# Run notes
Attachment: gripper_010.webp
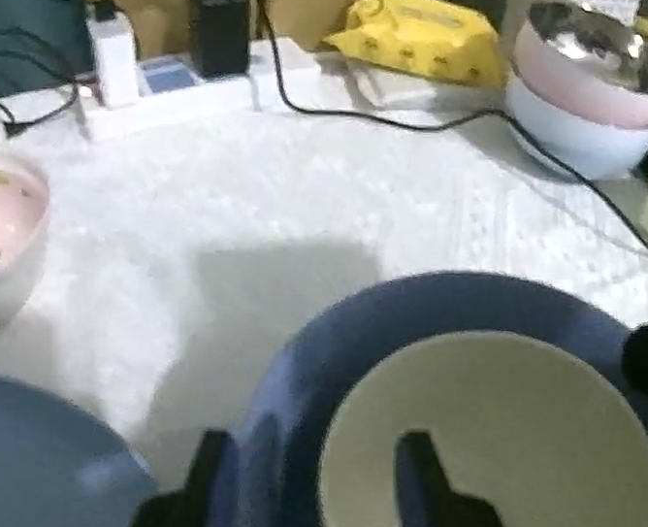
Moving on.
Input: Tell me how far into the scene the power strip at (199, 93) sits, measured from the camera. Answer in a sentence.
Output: The power strip at (199, 93) lies at roughly 422 millimetres from the camera.
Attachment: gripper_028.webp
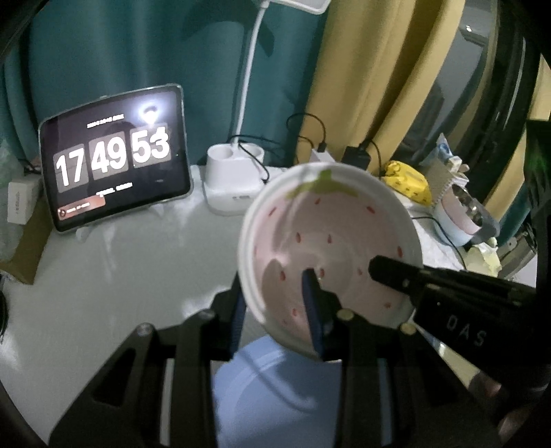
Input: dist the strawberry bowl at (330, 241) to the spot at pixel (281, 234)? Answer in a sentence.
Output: From the strawberry bowl at (330, 241) to the spot at pixel (281, 234) it is 42 millimetres.
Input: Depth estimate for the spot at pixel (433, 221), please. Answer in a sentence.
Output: The estimated depth of the spot at pixel (433, 221) from the camera is 370 millimetres.
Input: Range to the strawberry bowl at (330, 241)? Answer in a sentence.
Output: The distance between the lens and the strawberry bowl at (330, 241) is 163 millimetres.
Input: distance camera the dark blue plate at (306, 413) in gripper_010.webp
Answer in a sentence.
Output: The distance between the lens and the dark blue plate at (306, 413) in gripper_010.webp is 193 millimetres.
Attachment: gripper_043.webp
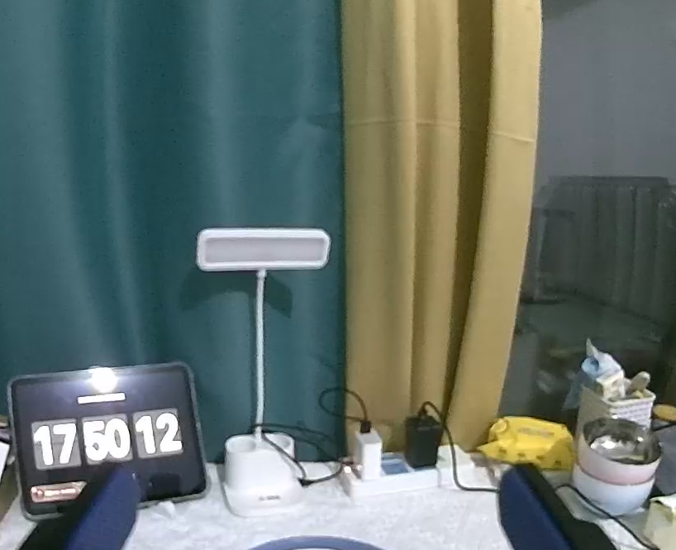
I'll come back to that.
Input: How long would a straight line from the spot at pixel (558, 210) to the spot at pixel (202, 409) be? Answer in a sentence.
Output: The distance of the spot at pixel (558, 210) from the spot at pixel (202, 409) is about 855 millimetres.
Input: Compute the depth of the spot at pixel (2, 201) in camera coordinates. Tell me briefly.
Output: The depth of the spot at pixel (2, 201) is 539 millimetres.
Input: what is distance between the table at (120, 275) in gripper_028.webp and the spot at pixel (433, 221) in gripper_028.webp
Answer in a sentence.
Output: The table at (120, 275) in gripper_028.webp and the spot at pixel (433, 221) in gripper_028.webp are 571 millimetres apart.
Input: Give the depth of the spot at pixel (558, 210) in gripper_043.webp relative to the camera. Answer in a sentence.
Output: The distance between the lens and the spot at pixel (558, 210) in gripper_043.webp is 1057 millimetres.
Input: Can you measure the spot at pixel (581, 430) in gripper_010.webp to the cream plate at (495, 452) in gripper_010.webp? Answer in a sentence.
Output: Measured point to point, the spot at pixel (581, 430) in gripper_010.webp and the cream plate at (495, 452) in gripper_010.webp are 33 millimetres apart.
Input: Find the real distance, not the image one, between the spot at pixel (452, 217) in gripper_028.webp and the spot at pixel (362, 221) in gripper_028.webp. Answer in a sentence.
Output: The spot at pixel (362, 221) in gripper_028.webp lies at a distance from the spot at pixel (452, 217) in gripper_028.webp of about 329 millimetres.
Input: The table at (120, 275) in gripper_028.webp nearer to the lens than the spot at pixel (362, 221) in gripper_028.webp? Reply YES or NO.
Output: NO
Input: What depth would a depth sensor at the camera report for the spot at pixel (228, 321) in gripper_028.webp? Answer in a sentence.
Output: The camera is separated from the spot at pixel (228, 321) in gripper_028.webp by 75 millimetres.
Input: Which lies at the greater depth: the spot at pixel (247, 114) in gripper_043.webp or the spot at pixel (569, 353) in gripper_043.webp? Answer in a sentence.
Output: For the spot at pixel (247, 114) in gripper_043.webp versus the spot at pixel (569, 353) in gripper_043.webp, the deeper object is the spot at pixel (569, 353) in gripper_043.webp.
